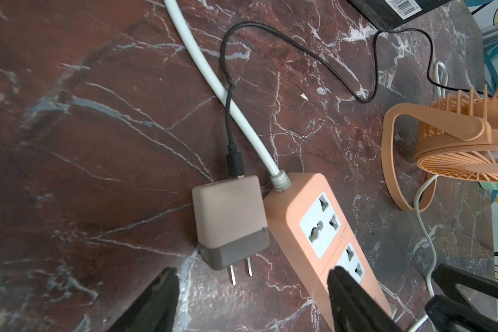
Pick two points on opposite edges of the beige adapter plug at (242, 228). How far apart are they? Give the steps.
Real span ≈ 4.3 cm
Edge pixels: (198, 238), (267, 224)
Span in pixels = √((267 − 198)² + (238 − 224)²) = 70 px
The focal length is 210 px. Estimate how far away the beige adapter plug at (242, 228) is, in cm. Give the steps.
Depth = focal length × real span / span in pixels = 210 × 4.3 / 70 = 12.9 cm
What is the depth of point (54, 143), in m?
0.11
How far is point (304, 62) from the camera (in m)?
0.20
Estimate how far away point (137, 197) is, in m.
0.12
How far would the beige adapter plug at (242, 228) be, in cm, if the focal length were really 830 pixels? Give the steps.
Depth = focal length × real span / span in pixels = 830 × 4.3 / 70 = 51.0 cm
